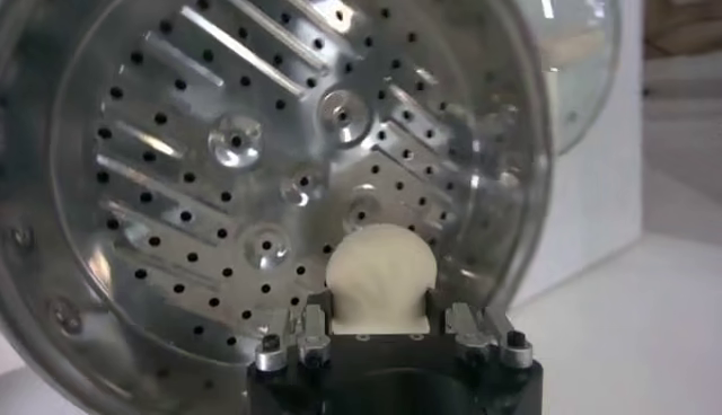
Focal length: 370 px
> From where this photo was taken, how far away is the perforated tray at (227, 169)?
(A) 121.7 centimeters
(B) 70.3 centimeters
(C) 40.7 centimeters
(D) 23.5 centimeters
D
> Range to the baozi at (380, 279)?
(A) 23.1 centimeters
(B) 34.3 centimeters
A
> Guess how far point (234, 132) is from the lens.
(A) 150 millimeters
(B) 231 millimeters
B
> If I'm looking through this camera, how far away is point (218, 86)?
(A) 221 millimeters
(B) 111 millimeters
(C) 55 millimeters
A
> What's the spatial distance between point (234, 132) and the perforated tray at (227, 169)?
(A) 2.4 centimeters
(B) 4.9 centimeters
A
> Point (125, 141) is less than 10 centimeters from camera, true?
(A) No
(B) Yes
A
